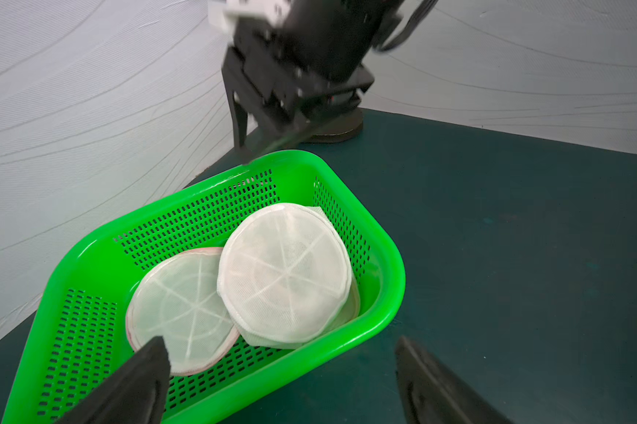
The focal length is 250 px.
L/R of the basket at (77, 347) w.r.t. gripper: left
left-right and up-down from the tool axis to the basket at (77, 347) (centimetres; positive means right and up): (-23, -16)
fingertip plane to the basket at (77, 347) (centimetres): 12
